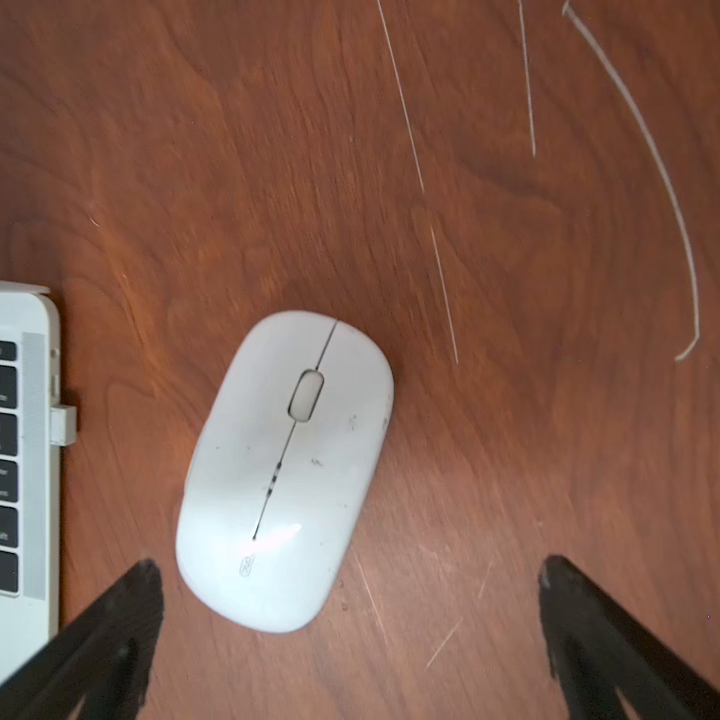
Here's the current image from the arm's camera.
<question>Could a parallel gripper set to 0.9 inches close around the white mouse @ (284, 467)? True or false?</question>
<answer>false</answer>
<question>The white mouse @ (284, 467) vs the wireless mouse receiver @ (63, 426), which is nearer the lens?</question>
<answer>white mouse</answer>
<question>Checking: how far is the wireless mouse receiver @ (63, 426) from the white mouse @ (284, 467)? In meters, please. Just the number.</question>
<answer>0.108</answer>
